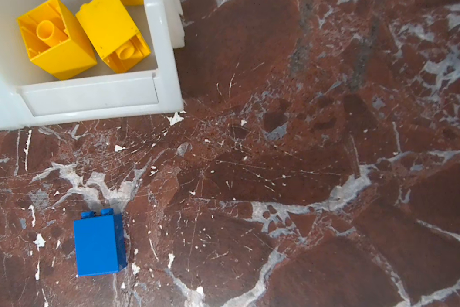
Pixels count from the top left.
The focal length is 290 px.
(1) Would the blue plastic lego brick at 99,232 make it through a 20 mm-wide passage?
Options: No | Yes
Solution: No
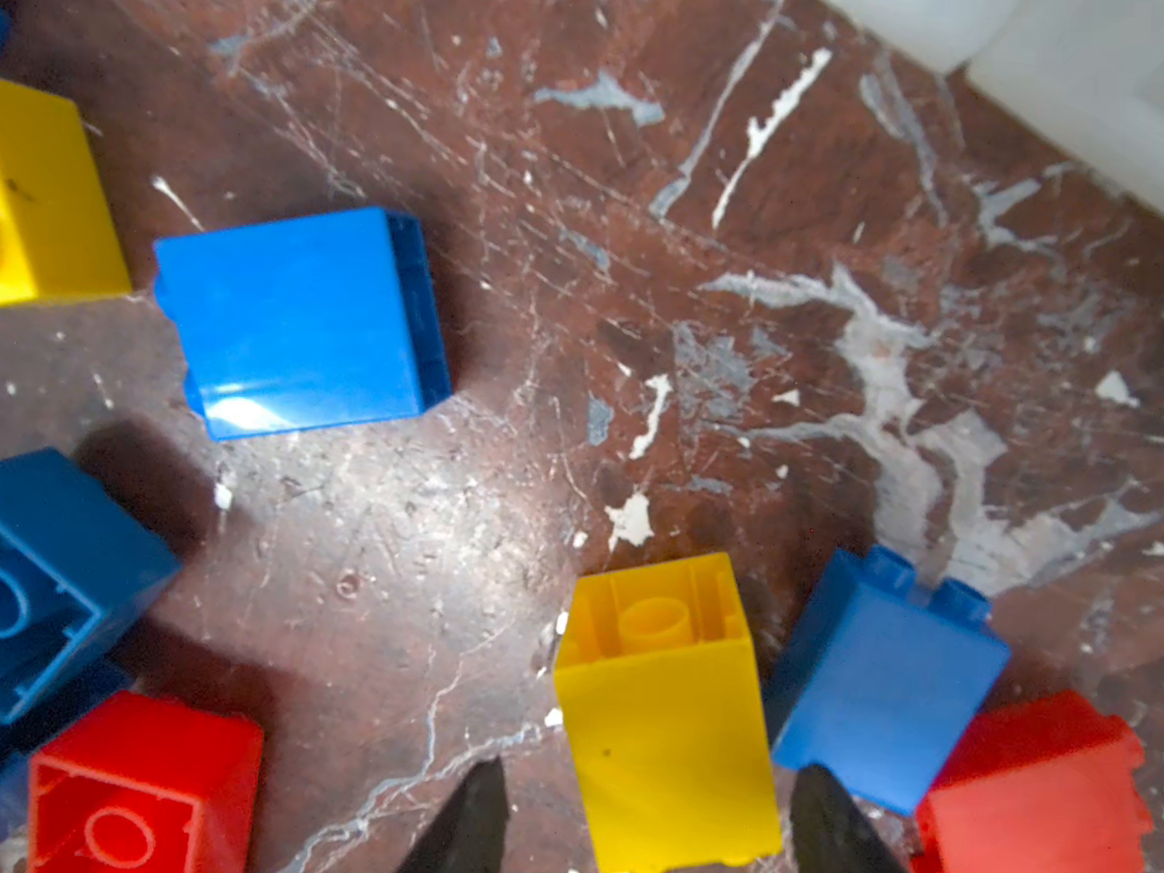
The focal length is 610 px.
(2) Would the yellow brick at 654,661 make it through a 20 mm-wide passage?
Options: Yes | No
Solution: No
